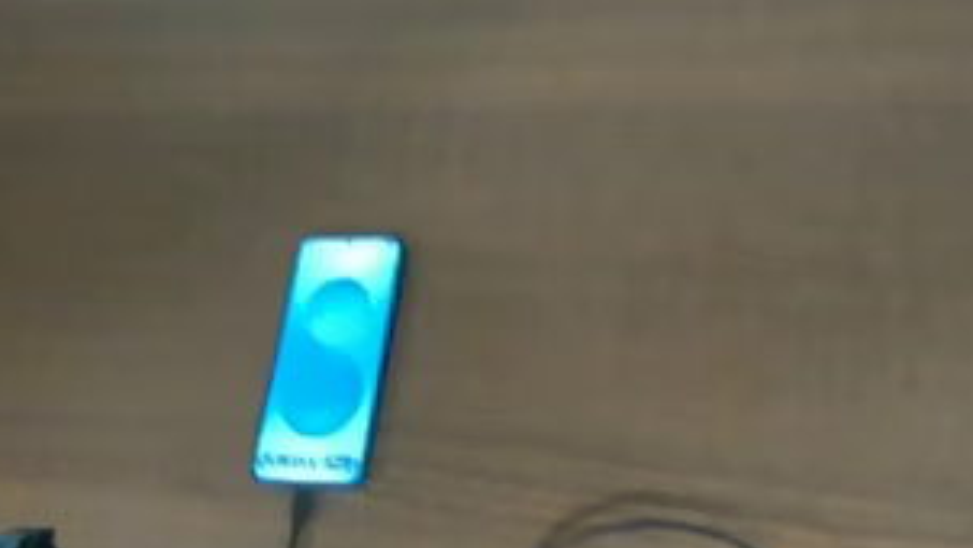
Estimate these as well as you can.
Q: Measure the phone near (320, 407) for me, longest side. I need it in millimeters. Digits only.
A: 159
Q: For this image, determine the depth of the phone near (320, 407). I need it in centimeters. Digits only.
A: 63.1
